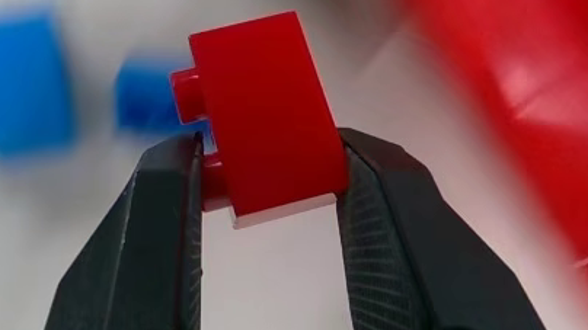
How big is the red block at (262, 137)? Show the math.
True size ≈ 3.2 cm
Edges: (232, 24), (283, 215)
Size in pixels = √((283 - 232)² + (215 - 24)²) = 198 px
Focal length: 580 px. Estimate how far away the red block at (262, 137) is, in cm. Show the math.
Distance = focal length × true size / size in pixels = 580 × 3.2 / 198 = 9.4 cm
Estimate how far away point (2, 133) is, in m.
0.131
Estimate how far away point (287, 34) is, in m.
0.096
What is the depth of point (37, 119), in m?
0.134
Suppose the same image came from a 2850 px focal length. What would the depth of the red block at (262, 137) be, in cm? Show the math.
Distance = focal length × true size / size in pixels = 2850 × 3.2 / 198 = 46.1 cm
